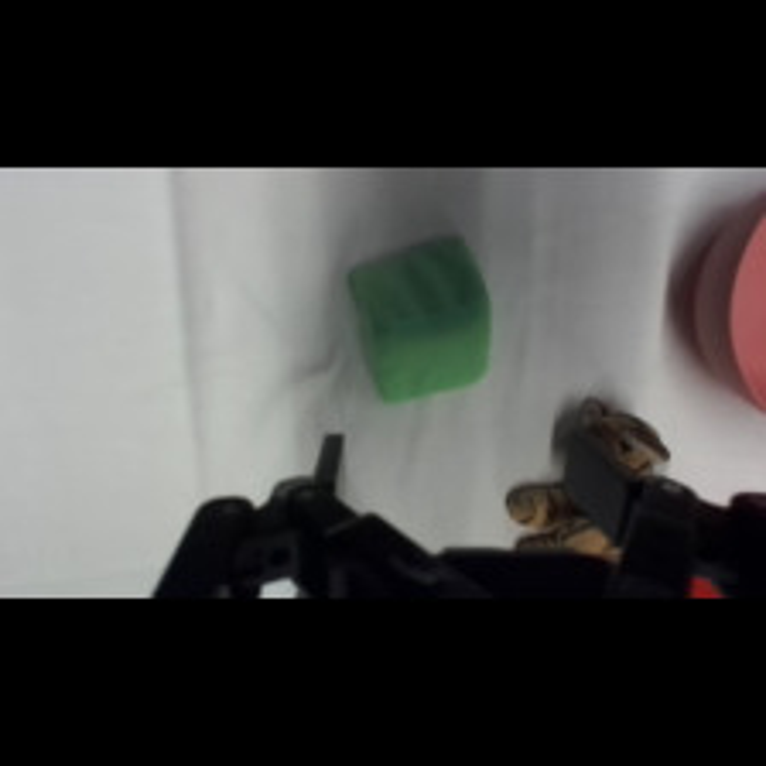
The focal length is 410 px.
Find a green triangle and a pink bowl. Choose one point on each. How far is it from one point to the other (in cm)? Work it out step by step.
Green triangle: at (418, 319), depth ~ 25.1 cm
Pink bowl: at (733, 299), depth ~ 24.0 cm
Gap in the image plane ~ 18.2 cm
Depth gap = 25.1 - 24.0 = 1.1 cm
Distance = sqrt(gap in the image plane**2 + depth gap**2) = sqrt(18.2**2 + 1.1**2) = 18.2 cm
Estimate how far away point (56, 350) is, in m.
0.291
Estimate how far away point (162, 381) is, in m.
0.296
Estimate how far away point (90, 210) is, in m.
0.274
